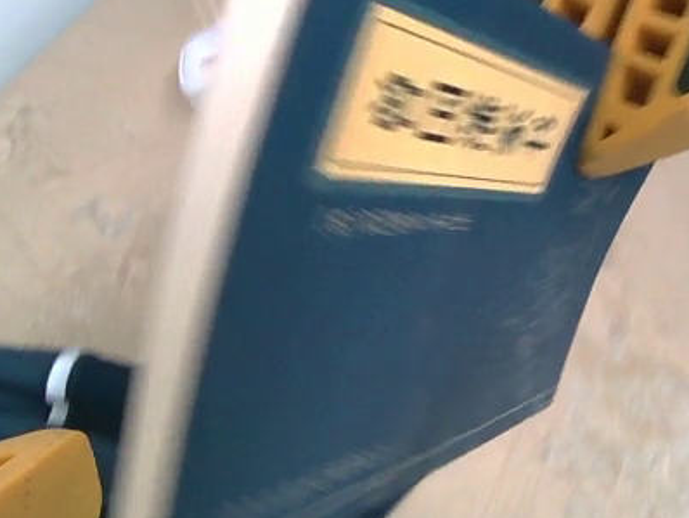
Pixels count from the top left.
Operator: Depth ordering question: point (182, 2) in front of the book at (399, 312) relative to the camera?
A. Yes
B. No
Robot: B.
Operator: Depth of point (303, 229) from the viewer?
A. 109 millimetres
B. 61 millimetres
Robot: A.
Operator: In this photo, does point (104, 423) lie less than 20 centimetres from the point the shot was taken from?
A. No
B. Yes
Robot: A.
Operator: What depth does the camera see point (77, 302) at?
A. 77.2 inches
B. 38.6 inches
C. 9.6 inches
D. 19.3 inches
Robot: D.
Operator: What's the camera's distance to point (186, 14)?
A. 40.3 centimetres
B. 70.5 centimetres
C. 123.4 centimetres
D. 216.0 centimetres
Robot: B.
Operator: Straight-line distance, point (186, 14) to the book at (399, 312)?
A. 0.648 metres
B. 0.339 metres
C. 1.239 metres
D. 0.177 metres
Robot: A.
